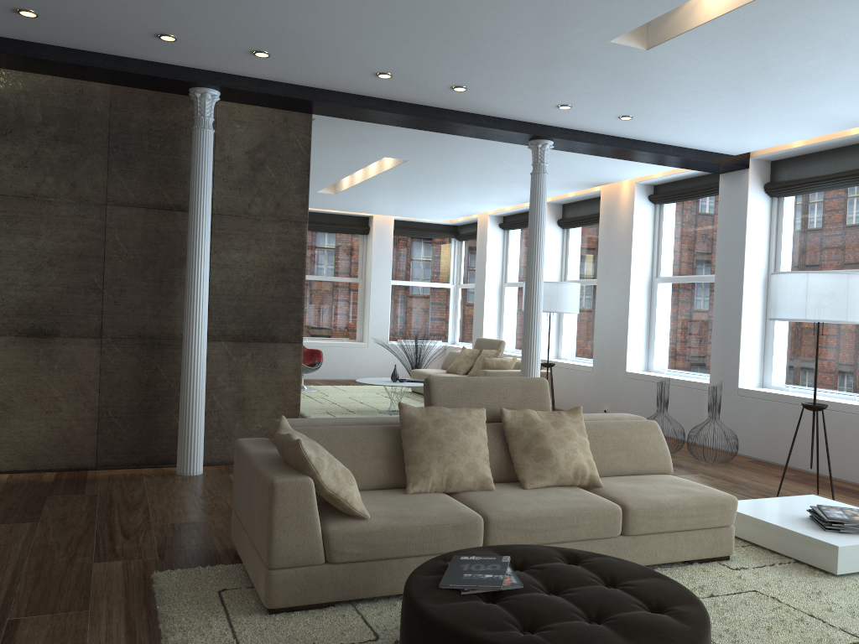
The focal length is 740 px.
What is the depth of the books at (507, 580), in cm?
268.7
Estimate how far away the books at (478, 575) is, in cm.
269.1
